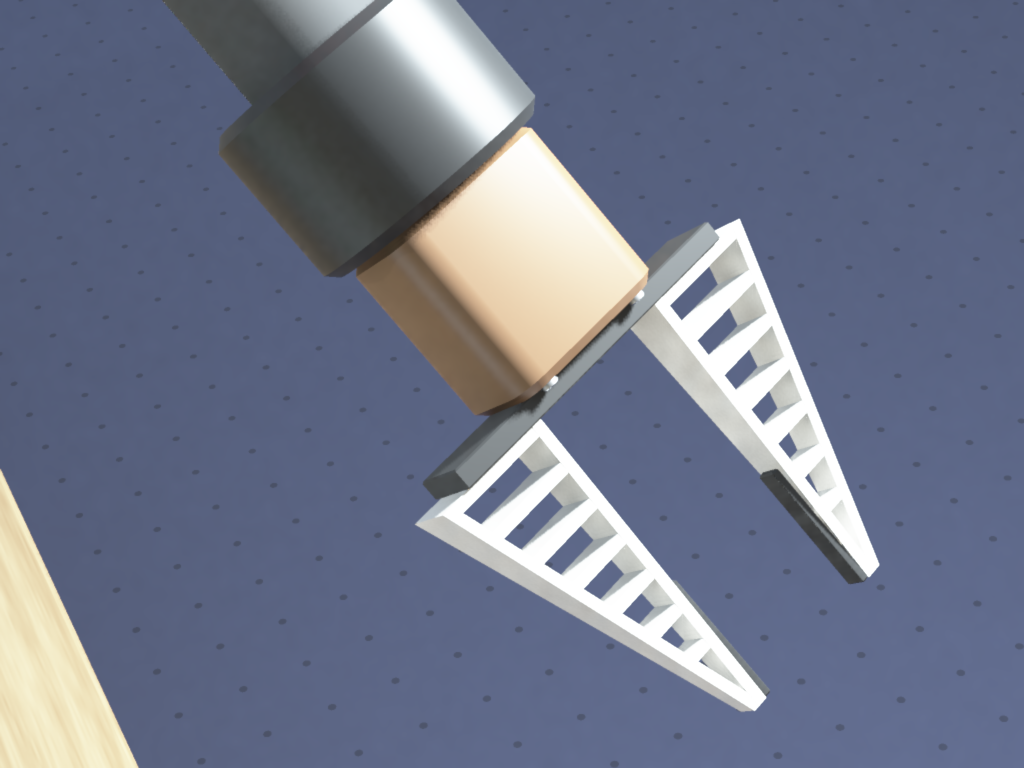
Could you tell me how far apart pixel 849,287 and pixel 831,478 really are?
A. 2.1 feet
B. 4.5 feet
B
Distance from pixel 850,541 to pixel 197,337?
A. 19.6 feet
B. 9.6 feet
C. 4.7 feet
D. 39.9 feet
C
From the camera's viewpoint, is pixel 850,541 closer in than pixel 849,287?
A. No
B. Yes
B
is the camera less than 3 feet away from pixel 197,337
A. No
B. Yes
A
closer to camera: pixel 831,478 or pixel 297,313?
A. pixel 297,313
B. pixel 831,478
B
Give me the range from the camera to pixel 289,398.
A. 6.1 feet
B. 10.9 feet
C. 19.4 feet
A
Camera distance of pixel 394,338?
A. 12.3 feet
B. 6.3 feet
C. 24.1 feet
B
